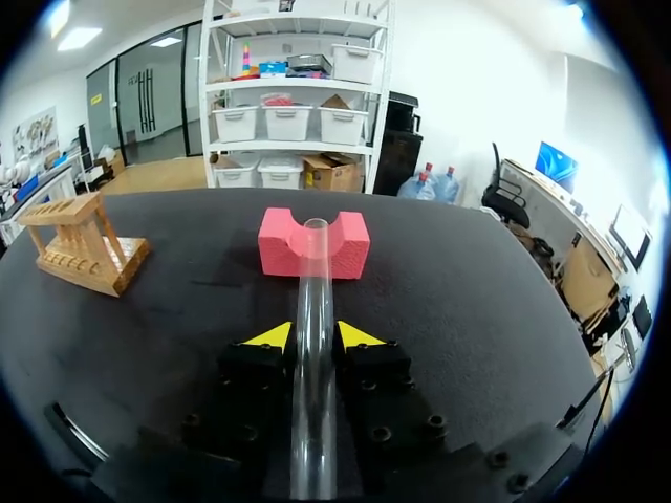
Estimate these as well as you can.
- Can you estimate how far the pink foam block located at x=284, y=246 is from the test tube located at x=312, y=362? A rough figure will do.
- 85 millimeters
- Can you estimate how far the point at x=207, y=234 is from the point at x=390, y=64? A rough figure will do.
- 1374 millimeters
- Can you estimate how far the point at x=484, y=162 is from the point at x=456, y=350? A rough figure will do.
- 2531 millimeters
- Can you estimate how far the point at x=253, y=77 is from the point at x=464, y=209? A rough figure will do.
- 1384 millimeters
